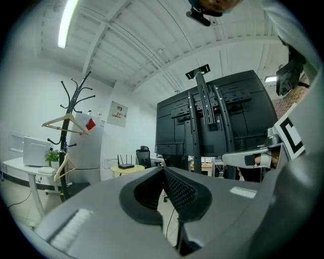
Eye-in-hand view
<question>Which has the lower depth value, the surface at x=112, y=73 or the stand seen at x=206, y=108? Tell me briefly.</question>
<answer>The stand seen at x=206, y=108, by the look of it.</answer>
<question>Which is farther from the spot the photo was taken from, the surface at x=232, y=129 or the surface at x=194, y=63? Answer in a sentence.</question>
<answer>The surface at x=194, y=63 lies farther out.</answer>
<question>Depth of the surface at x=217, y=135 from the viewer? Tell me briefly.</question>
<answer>46.6 cm, roughly.</answer>
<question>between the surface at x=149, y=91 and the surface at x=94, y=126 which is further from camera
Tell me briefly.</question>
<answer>Probably the surface at x=149, y=91.</answer>
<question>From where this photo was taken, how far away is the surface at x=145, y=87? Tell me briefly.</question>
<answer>220.3 cm, roughly.</answer>
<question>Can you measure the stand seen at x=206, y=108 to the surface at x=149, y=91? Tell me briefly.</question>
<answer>About 233.5 cm.</answer>
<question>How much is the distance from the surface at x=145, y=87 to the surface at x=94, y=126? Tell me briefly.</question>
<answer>Looks like 183.1 cm.</answer>
